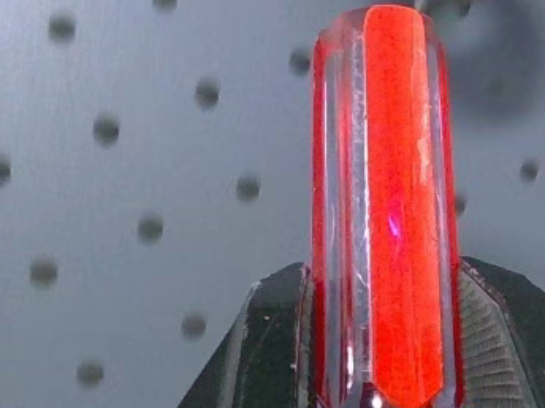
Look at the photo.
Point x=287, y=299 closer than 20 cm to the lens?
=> yes
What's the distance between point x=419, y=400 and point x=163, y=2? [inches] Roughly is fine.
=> Just about 5 in.
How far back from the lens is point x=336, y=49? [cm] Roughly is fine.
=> It's roughly 10 cm from the lens.
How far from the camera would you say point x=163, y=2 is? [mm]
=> Estimated at 163 mm.
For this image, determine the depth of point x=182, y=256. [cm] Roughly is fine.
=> Roughly 16 cm from the viewpoint.
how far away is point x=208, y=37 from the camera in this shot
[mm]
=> Roughly 165 mm from the viewpoint.
